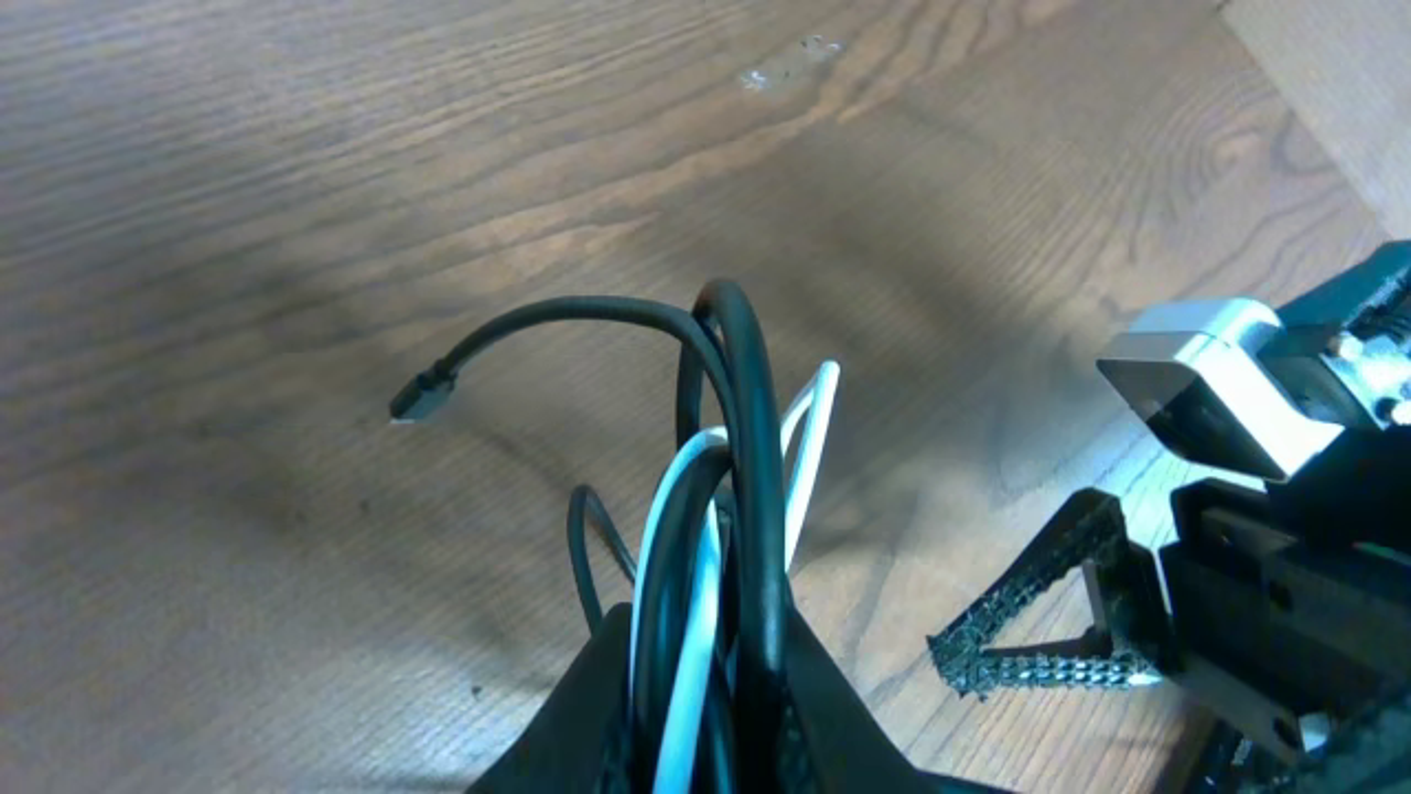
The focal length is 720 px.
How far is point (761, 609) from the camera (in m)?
0.074
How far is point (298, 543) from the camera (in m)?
0.242
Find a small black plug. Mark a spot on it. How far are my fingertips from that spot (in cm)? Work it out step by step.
Where the fingertips would meet: pixel (704, 650), depth ≈ 9.5 cm
Small black plug: pixel (424, 395), depth ≈ 26.8 cm
Forward = object depth - fingertip depth = 26.8 - 9.5 = 17.3 cm
Right of the fingertips ≈ -10.7 cm
Down from the fingertips ≈ -3.4 cm
Total distance = sqrt(forward^2 + right^2 + down^2) = sqrt(17.3^2 + (-10.7)^2 + (-3.4)^2) = 20.6 cm
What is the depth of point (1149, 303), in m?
0.474
